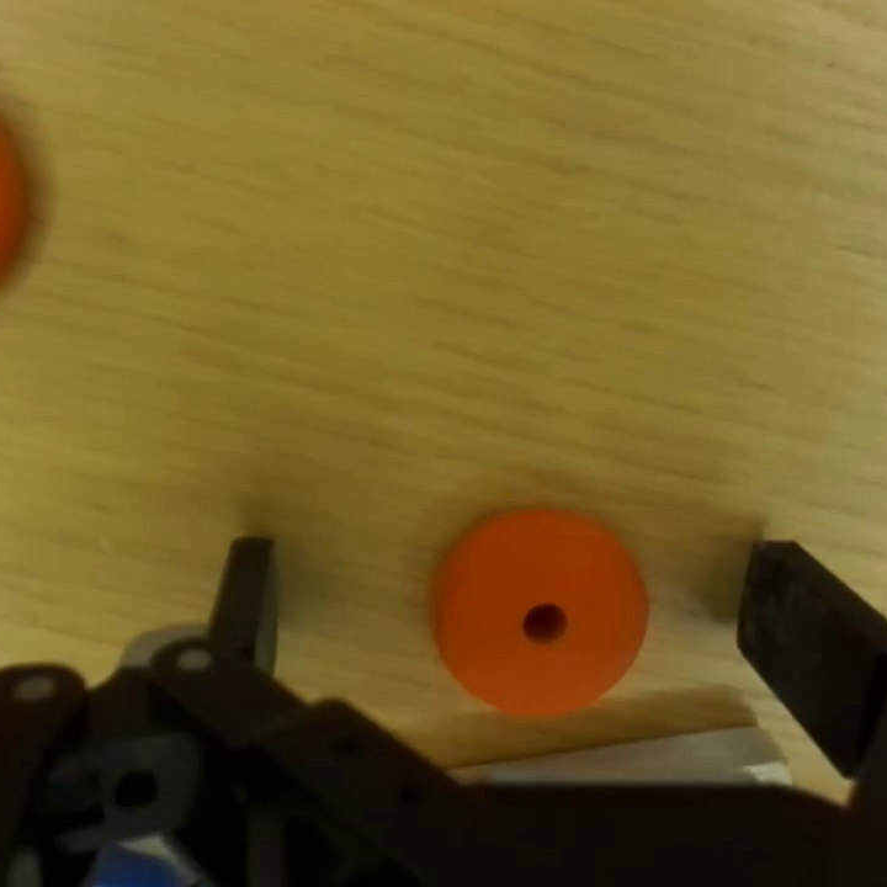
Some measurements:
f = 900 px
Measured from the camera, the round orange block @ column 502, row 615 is 15.4cm away.
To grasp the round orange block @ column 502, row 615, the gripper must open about 3.7cm.
